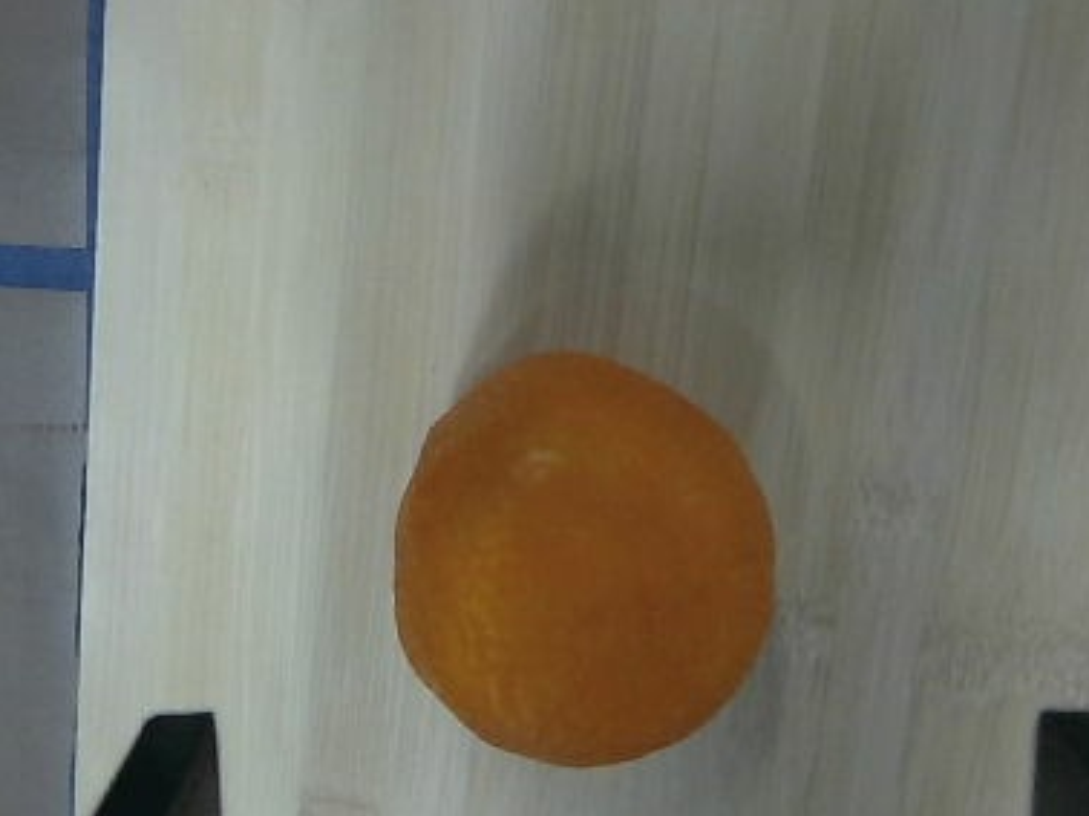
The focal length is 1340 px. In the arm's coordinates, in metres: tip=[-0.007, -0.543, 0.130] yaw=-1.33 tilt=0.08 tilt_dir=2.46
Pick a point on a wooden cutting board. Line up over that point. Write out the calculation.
Wooden cutting board: pixel (897, 171)
Going straight down, the gripper lands at: (612, 551)
Gap right in the image ≈ 0.060 m
Gap up in the image ≈ 0.056 m
Image right, in the arm's axes = (cos(yaw), sin(yaw)) = (cos(-1.33), sin(-1.33)) = (0.238, -0.971)
Image up, in the arm's axes = (-sin(yaw), cos(yaw)) = (0.971, 0.238)
Move = gap right * image right + gap up * image up = 0.060 * (0.238, -0.971) + 0.056 * (0.971, 0.238) = (0.069, -0.045) m
Target = tip + move = (-0.007, -0.543) + (0.069, -0.045) = (0.062, -0.588) m
Length of the move = sqrt(0.069^2 + (-0.045)^2) = 0.082 m
Lined up already (within 0.02 m)? 0.082 >= 0.02, so no
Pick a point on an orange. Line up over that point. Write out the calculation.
Orange: pixel (583, 526)
Going straight down, the gripper lands at: (612, 551)
Gap right in the image ≈ -0.004 m
Gap up in the image ≈ 0.003 m
Image right, in the arm's axes = (cos(yaw), sin(yaw)) = (cos(-1.33), sin(-1.33)) = (0.238, -0.971)
Image up, in the arm's axes = (-sin(yaw), cos(yaw)) = (0.971, 0.238)
Move = gap right * image right + gap up * image up = -0.004 * (0.238, -0.971) + 0.003 * (0.971, 0.238) = (0.002, 0.005) m
Target = tip + move = (-0.007, -0.543) + (0.002, 0.005) = (-0.005, -0.538) m
Length of the move = sqrt(0.002^2 + 0.005^2) = 0.005 m
Lined up already (within 0.02 m)? 0.005 < 0.02, so yes
